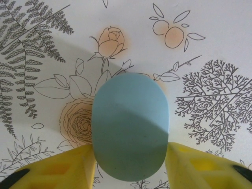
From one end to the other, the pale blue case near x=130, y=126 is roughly 5.8 centimeters.
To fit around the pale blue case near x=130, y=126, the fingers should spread 3.9 centimeters.
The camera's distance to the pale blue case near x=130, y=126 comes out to 7.6 centimeters.
